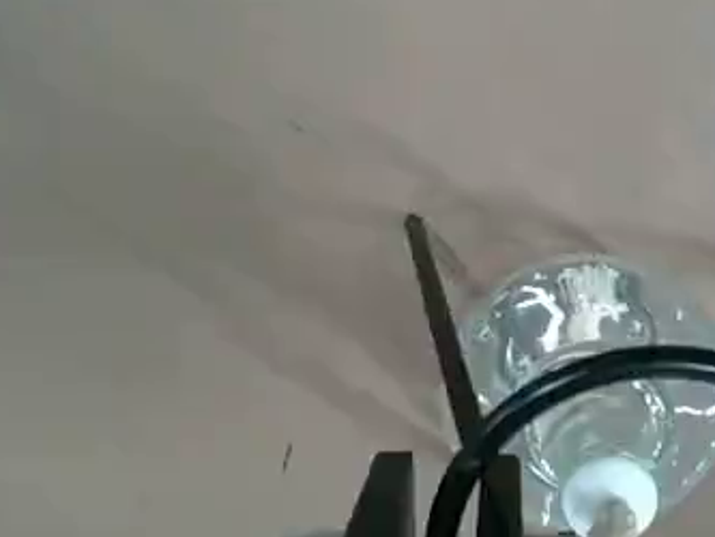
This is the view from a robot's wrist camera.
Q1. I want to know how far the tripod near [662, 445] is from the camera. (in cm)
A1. 20.0

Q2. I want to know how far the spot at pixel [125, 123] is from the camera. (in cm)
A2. 26.6

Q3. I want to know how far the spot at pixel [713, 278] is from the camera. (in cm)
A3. 24.6

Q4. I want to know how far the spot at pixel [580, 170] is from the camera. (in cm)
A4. 24.6

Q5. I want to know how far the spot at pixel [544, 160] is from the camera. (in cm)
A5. 24.7

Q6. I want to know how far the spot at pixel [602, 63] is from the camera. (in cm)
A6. 23.7

